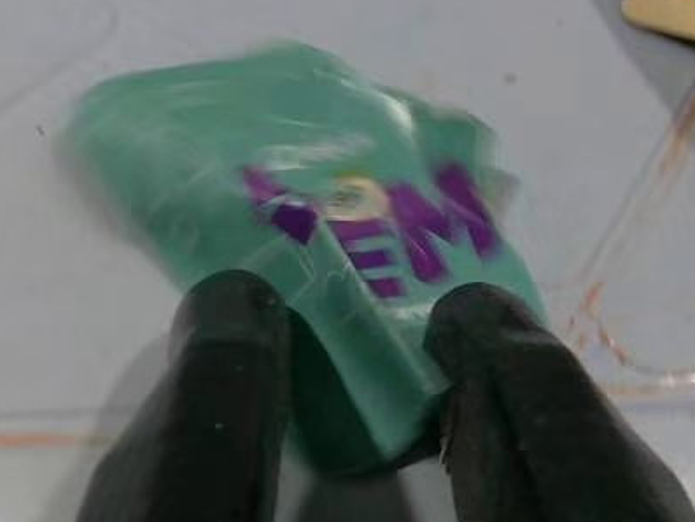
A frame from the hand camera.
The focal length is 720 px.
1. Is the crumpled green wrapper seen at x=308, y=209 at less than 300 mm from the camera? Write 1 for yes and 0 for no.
1
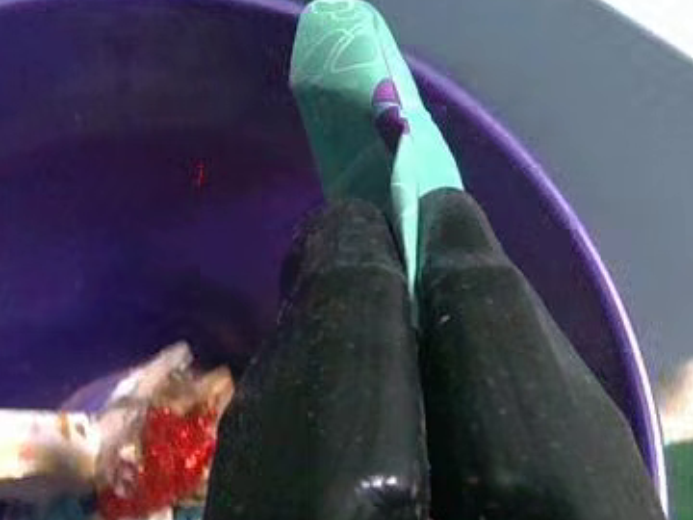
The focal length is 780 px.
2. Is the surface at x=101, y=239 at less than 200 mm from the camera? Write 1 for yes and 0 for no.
0
